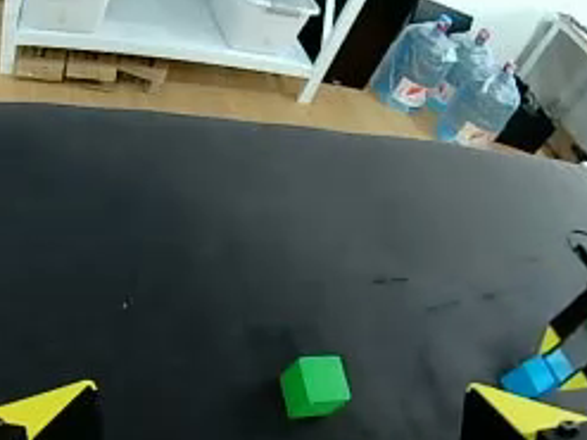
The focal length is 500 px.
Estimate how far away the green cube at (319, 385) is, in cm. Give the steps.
True span ≈ 3.8 cm
Endpoints: (284, 391), (345, 381)
Apparent span = √((345 - 284)² + (391 - 381)²) = 62 px
Depth = focal length · true span / apparent span = 500 · 3.8 / 62 = 30.6 cm
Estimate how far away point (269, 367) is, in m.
0.31
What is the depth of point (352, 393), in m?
0.32
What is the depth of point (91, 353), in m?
0.27
